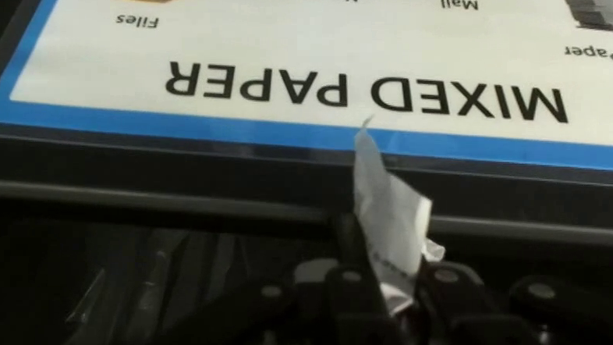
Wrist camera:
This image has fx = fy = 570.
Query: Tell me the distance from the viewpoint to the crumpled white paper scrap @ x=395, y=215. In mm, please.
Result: 151 mm
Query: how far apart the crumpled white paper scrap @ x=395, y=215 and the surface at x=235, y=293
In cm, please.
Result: 5 cm
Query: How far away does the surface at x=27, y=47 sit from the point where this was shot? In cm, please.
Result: 21 cm
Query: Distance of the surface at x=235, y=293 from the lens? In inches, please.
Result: 5 in
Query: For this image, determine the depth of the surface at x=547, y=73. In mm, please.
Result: 229 mm
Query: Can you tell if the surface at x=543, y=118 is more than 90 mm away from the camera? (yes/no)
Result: Yes
